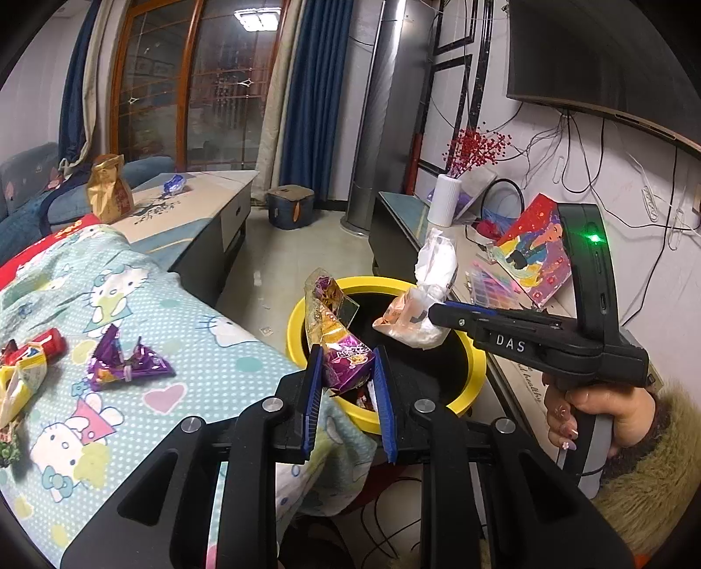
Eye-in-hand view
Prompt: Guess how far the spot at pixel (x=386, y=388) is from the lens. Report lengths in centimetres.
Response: Looks like 8.6 centimetres.

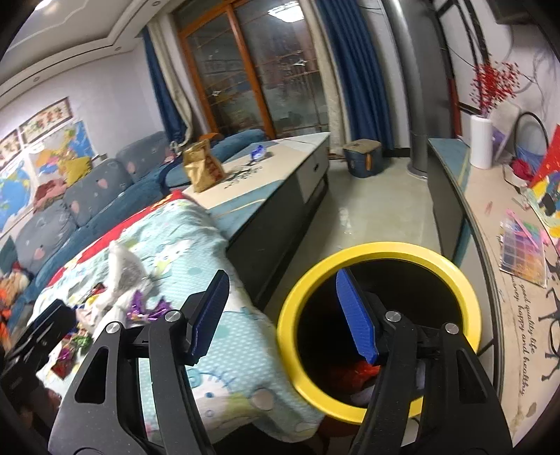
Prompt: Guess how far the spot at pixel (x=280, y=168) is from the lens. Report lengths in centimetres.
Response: Looks like 103.1 centimetres.

